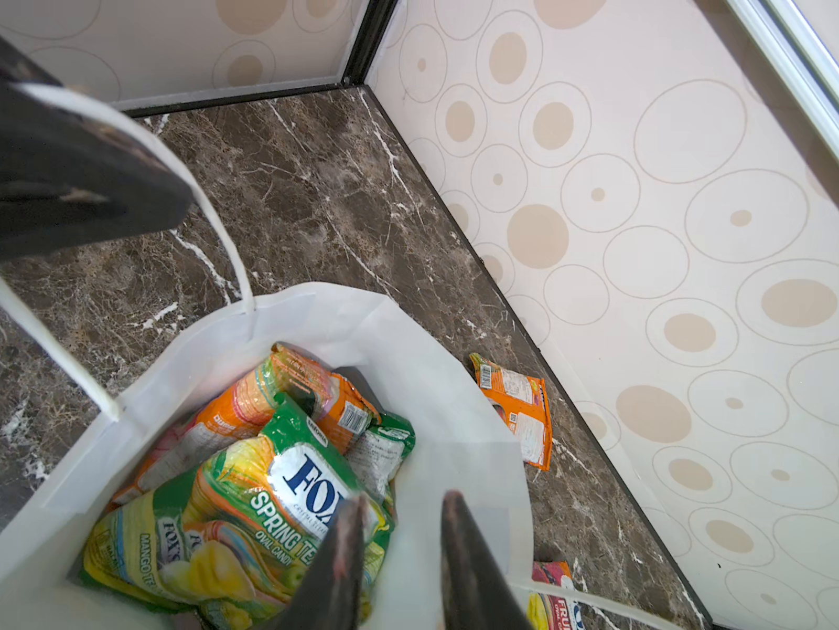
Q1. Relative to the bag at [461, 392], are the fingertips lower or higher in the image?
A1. lower

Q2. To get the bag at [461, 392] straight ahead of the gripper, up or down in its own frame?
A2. down

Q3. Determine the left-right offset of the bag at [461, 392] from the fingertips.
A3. right 4.2 centimetres

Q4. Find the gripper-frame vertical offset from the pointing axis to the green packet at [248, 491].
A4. down 9.8 centimetres

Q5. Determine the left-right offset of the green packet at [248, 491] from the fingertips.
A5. left 9.0 centimetres

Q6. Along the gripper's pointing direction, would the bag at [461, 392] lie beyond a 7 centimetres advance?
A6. yes

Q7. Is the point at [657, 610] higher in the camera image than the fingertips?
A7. no

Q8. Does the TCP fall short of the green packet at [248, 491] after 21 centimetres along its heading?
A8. no

